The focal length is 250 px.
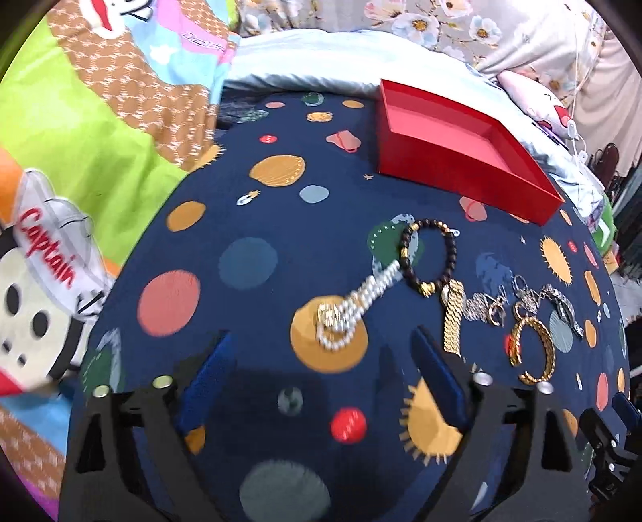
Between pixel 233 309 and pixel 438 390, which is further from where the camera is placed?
pixel 233 309

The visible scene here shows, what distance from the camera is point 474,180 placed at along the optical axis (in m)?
0.207

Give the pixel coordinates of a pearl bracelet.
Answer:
(353, 309)

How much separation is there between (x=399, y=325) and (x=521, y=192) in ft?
0.697

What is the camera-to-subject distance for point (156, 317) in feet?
0.432

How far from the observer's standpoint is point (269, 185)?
0.208 metres

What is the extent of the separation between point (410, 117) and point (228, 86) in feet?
1.043

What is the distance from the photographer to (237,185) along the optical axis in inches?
8.09

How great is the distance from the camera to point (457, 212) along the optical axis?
0.697 feet

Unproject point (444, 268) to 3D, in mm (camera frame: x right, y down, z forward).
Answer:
(95, 6, 174)

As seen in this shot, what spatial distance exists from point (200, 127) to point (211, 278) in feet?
0.795

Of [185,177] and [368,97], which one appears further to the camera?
[368,97]

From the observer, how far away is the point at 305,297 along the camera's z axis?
0.499 ft

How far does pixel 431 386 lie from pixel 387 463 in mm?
61

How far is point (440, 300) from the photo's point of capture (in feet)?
0.523

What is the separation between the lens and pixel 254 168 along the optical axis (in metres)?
0.223

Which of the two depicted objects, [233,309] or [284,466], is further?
[233,309]

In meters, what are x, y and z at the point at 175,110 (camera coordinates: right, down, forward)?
(-0.213, -0.220, 0.266)
